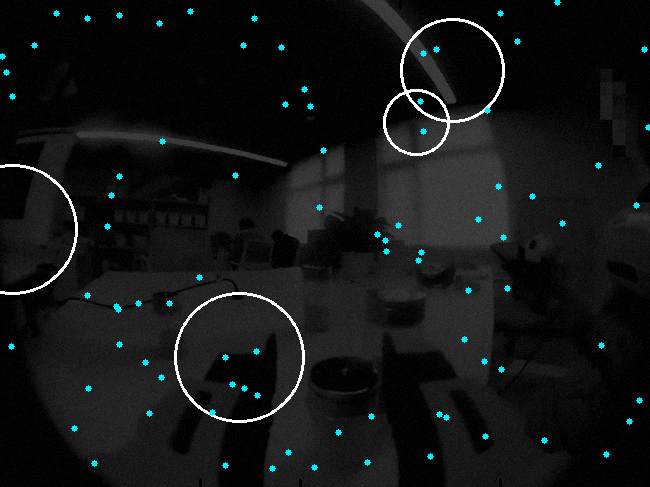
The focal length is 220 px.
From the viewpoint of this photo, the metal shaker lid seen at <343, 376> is 0.3 feet away.
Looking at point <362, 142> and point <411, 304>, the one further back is point <362, 142>.
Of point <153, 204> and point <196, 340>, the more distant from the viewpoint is point <153, 204>.
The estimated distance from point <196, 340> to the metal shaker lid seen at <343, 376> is 1.0 feet.
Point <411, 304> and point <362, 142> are 11.3 feet apart.
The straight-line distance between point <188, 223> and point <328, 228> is 14.5 feet.
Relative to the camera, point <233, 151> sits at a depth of 11.1 feet.
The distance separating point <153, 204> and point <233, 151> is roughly 7.6 feet.
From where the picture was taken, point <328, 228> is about 3.8 feet away.
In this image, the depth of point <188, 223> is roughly 13.4 feet.
